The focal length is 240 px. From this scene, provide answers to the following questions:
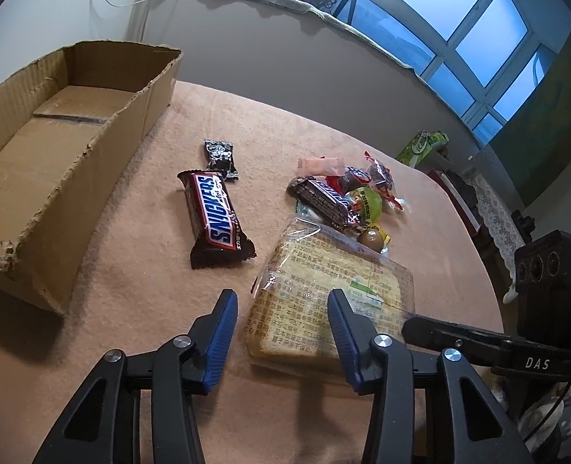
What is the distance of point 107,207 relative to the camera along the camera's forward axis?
0.130 metres

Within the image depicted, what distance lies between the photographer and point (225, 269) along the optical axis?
0.149m

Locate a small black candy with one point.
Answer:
(220, 157)

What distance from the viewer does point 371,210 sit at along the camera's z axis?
235 mm

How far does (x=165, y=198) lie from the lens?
158 millimetres

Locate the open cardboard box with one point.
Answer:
(52, 137)

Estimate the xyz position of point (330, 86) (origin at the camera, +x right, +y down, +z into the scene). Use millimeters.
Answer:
(149, -477, 678)

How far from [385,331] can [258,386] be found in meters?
0.083

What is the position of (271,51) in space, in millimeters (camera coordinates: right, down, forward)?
(-38, -529, 561)

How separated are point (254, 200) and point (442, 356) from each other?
0.172 meters

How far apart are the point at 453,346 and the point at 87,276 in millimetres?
221

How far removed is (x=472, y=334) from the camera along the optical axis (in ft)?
0.340

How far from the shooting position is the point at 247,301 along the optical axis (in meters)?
0.143

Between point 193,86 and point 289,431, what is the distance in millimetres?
373

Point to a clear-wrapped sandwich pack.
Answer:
[327, 286]

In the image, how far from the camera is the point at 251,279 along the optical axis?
0.504ft

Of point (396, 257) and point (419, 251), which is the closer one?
point (396, 257)

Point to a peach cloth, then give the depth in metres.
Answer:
(150, 286), 0.120 metres

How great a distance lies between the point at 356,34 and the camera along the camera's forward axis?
527 millimetres

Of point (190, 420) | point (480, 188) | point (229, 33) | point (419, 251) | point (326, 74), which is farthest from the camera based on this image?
point (480, 188)

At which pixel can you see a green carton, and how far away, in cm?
(425,147), 83.2 cm

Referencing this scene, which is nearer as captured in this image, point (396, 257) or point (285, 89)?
point (396, 257)
